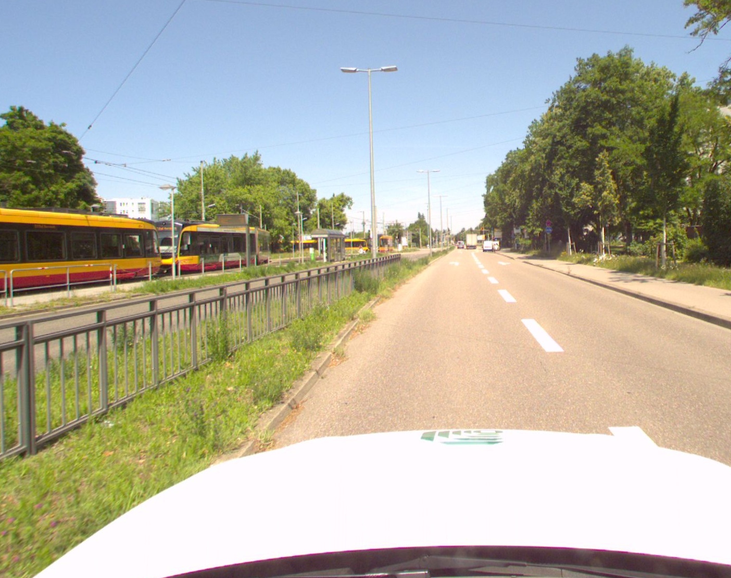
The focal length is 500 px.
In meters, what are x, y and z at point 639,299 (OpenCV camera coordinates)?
(7.15, 0.32, 12.15)

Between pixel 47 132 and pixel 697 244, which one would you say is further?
pixel 47 132

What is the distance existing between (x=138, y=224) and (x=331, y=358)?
25897mm

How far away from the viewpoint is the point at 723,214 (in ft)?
63.2

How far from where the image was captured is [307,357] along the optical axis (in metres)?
6.35

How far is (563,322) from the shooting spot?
9.10 meters

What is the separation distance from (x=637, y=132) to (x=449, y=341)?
3479cm

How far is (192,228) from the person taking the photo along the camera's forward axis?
1372 inches

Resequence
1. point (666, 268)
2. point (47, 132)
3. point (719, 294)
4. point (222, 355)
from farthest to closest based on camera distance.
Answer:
point (47, 132), point (666, 268), point (719, 294), point (222, 355)

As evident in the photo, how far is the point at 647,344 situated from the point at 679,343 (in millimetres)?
470

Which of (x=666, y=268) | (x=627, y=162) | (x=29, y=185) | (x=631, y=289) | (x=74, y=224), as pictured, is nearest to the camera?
(x=631, y=289)

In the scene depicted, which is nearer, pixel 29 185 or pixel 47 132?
pixel 29 185

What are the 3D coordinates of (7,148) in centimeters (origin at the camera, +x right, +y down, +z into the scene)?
(-2932, -1195, 4762)

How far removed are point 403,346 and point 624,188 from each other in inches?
1472

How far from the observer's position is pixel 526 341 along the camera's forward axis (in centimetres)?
753

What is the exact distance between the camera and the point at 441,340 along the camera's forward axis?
7.93m

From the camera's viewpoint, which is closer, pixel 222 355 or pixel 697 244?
pixel 222 355

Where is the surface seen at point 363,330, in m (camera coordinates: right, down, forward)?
(0.05, 0.70, 9.08)

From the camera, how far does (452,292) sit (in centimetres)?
1522

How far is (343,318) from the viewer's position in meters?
9.60

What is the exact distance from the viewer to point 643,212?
32893 mm

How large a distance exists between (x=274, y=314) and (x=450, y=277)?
1303cm

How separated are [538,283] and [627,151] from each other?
2031 centimetres
